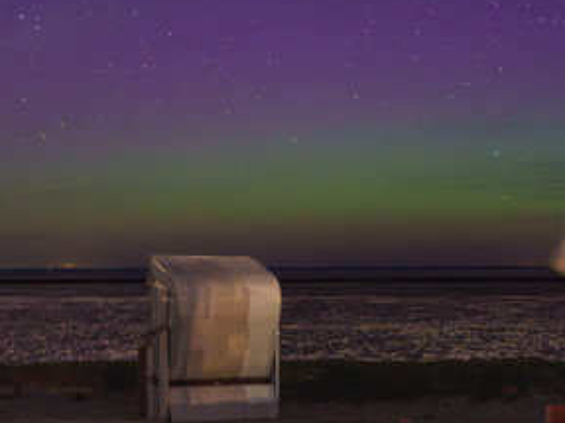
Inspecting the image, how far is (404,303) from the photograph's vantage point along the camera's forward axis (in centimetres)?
6626

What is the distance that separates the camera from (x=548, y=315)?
49929 millimetres

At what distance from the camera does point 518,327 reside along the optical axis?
40687 millimetres

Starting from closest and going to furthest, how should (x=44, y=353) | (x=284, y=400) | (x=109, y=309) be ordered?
(x=284, y=400) → (x=44, y=353) → (x=109, y=309)

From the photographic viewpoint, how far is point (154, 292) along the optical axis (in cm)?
1466

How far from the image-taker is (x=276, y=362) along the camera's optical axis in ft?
46.6

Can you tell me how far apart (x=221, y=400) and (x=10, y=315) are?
44347mm

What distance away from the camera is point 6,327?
45418mm

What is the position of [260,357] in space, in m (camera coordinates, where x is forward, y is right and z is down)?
(13.91, -0.32, 2.19)

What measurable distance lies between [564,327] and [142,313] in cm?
2542

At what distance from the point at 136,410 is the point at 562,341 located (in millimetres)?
22133

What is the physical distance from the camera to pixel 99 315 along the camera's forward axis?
178 ft

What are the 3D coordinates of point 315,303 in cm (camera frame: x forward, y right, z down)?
(6740, 244, 676)

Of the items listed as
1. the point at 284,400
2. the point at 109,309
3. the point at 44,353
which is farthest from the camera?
the point at 109,309

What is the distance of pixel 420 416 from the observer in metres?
13.9

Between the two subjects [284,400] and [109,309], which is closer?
[284,400]

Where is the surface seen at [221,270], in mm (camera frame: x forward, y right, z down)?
(14312, -901, 912)

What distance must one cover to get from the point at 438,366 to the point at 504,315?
35.7 metres

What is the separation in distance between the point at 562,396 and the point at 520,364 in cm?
108

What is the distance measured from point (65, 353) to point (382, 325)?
16373mm

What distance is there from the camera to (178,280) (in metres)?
13.7

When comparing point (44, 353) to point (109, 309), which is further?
point (109, 309)
